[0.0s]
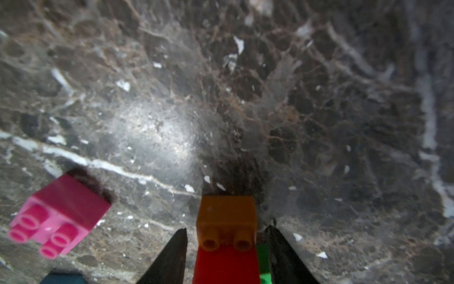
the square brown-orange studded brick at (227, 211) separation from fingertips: 2 centimetres.
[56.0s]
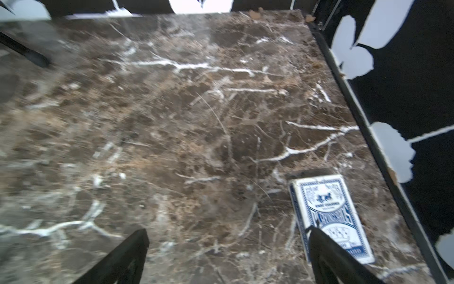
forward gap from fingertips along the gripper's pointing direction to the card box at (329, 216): 7 centimetres.
